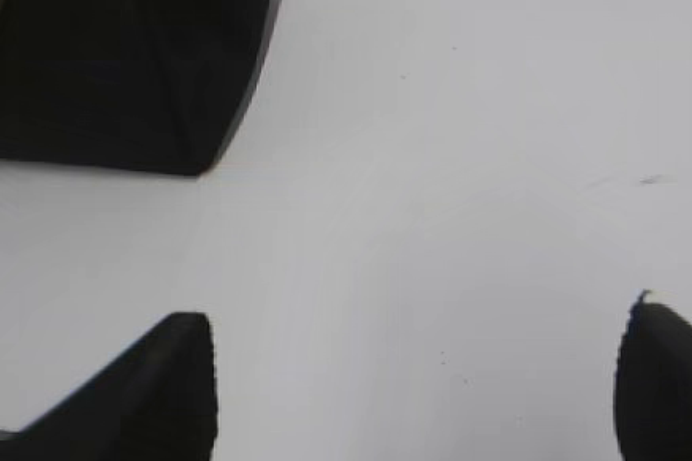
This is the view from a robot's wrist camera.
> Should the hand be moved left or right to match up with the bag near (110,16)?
The bag near (110,16) lies to the gripper's left.
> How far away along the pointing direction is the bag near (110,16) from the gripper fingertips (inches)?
Looking down the gripper's axis, the fingertips are behind the bag near (110,16) by 9.5 in.
